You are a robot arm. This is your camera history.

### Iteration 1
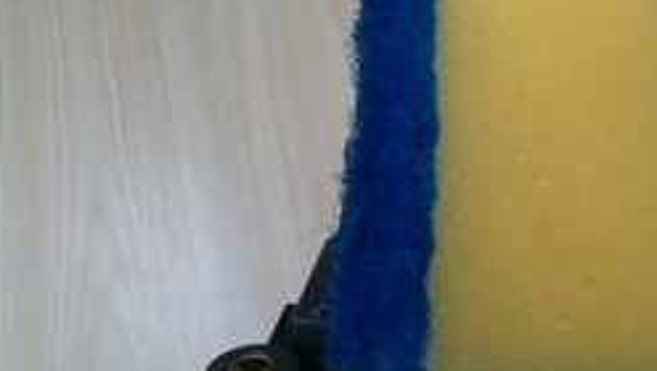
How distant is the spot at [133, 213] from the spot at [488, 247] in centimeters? 22.6 cm
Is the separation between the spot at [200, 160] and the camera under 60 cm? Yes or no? yes
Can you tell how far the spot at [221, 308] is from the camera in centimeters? 22.9 cm
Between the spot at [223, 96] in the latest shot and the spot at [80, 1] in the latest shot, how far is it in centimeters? 9.9 cm

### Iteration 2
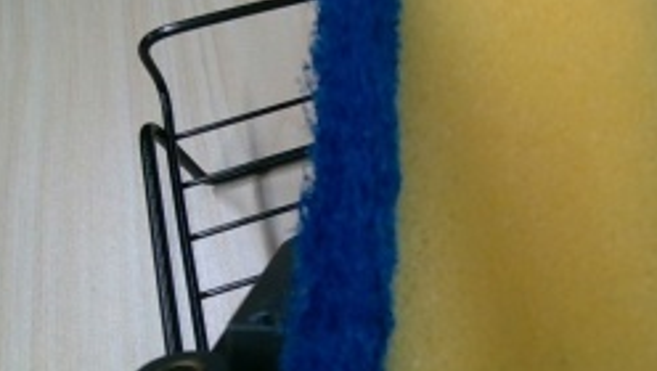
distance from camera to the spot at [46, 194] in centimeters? 23.8 cm
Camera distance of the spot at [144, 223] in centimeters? 22.2 cm
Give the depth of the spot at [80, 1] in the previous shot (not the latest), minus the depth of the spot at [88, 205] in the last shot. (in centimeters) 8.3 cm

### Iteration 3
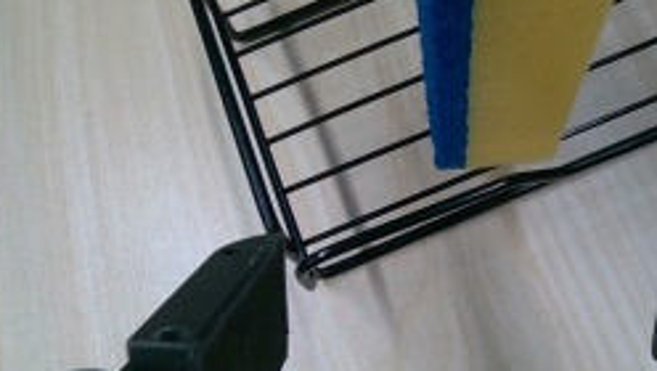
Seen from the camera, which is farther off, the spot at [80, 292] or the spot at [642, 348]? the spot at [80, 292]
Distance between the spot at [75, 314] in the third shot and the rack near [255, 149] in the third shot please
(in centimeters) 8.6 cm
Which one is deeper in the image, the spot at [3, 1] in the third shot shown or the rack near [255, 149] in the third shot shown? the spot at [3, 1] in the third shot shown
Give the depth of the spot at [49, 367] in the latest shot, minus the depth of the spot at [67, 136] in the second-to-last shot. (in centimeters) -3.7 cm
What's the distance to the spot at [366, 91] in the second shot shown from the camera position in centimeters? 5.5 cm
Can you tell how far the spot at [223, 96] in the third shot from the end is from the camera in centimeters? 27.4 cm
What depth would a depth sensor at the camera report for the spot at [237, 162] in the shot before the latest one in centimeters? 22.3 cm
